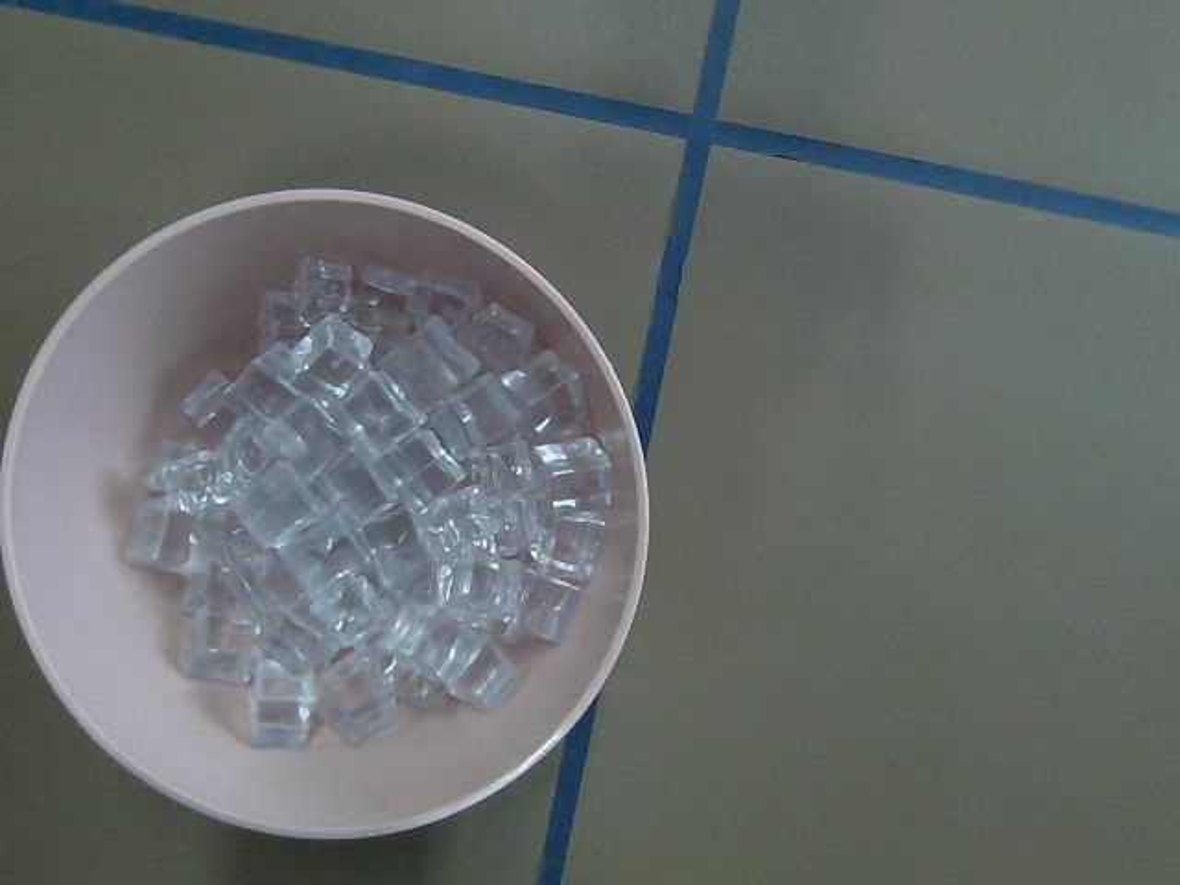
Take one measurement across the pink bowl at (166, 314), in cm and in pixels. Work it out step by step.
Actual size ~ 20.1 cm
Opposite edges: (324, 190), (324, 836)
Apparent size = 836 - 190 = 646 px
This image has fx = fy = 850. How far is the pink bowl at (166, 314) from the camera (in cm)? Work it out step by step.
Depth = focal length * actual size / apparent size = 850 * 20.1 / 646 = 26.4 cm
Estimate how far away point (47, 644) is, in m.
0.268
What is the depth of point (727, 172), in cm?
35.3
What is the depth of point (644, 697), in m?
0.362
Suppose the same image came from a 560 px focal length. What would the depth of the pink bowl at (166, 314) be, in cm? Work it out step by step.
Depth = focal length * actual size / apparent size = 560 * 20.1 / 646 = 17.4 cm
